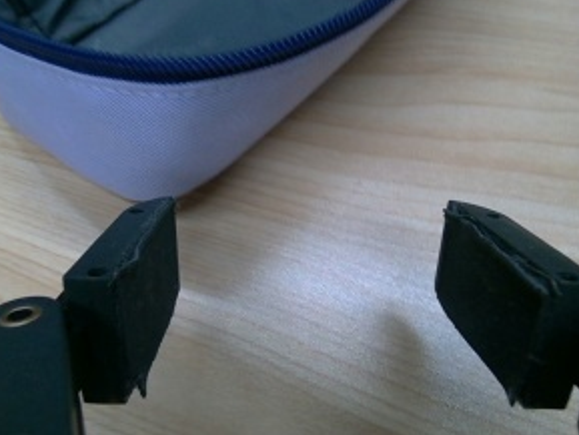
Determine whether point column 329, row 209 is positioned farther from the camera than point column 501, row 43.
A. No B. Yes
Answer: A
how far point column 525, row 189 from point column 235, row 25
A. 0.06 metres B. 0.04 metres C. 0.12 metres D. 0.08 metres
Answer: C
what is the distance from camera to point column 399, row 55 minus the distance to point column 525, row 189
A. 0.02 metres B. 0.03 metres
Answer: B
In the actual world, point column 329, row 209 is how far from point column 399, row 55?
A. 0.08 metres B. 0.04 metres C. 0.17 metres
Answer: A
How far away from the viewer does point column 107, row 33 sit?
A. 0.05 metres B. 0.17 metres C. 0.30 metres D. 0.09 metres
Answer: B
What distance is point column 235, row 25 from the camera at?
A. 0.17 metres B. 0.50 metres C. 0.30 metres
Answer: A
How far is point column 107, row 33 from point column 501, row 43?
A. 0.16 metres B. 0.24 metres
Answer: A
